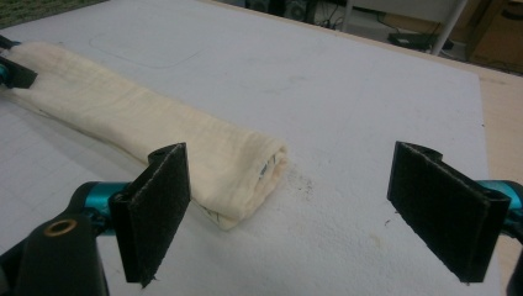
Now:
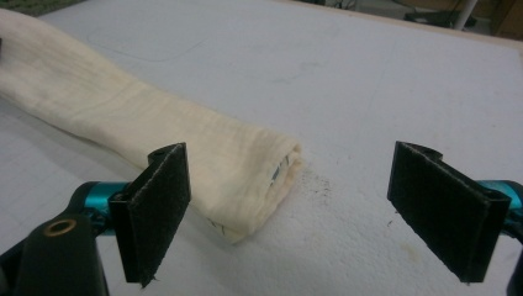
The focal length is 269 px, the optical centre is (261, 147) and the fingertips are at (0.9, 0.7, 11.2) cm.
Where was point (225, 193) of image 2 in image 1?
[220, 185]
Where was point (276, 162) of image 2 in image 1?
[265, 160]
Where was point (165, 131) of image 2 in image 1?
[167, 131]
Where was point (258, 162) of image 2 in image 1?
[249, 160]
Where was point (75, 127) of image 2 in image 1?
[85, 122]
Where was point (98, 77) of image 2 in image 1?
[104, 80]
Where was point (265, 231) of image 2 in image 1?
[254, 220]
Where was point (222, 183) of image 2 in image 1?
[217, 177]
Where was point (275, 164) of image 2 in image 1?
[263, 162]
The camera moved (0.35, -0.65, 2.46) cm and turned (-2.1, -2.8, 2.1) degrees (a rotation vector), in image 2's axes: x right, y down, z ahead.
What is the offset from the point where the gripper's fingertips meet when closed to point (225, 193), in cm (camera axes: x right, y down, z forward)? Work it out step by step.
Match in image 1: (220, 185)
Lens distortion: small
Without the rotation = (220, 185) rotated by (2.1, 2.8, -2.1) degrees = (235, 176)
Parallax in y = 176 - 193 = -17 px
Pixels from centre = 176 - 147 = 29 px
Depth = (focal length * move down - pixels from centre * move ahead) / parallax = (269 * (-0.65) - 29 * 2.46) / (-17) = (-174.85 - 71.34) / (-17) = -246.19 / (-17) = 14.5 cm
Right of the camera = (x - centre x) * depth / focal length = (225 - 261) * 14.5 / 269 = -1.9 cm
Down from the camera = (y - centre y) * depth / focal length = (193 - 147) * 14.5 / 269 = 2.5 cm
From the fingertips = (right, down, depth) - fingertips = (-1.9, 2.5, 14.5) - (0.9, 0.7, 11.2) = (-2.8, 1.8, 3.3) cm
Between the fingers? no
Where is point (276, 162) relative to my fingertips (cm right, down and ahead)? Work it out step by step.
Match in image 1: (265, 160)
Lens distortion: small
Without the rotation = (265, 160) rotated by (2.1, 2.8, -2.1) degrees = (278, 150)
Parallax in y = 150 - 162 = -12 px
Pixels from centre = 150 - 147 = 3 px
Depth = (focal length * move down - pixels from centre * move ahead) / parallax = (269 * (-0.65) - 3 * 2.46) / (-12) = (-174.85 - 7.38) / (-12) = -182.23 / (-12) = 15.2 cm
Right of the camera = (x - centre x) * depth / focal length = (276 - 261) * 15.2 / 269 = 0.8 cm
Down from the camera = (y - centre y) * depth / focal length = (162 - 147) * 15.2 / 269 = 0.8 cm
From the fingertips = (right, down, depth) - fingertips = (0.8, 0.8, 15.2) - (0.9, 0.7, 11.2) = (-0.1, 0.1, 4.0) cm
Between the fingers? no
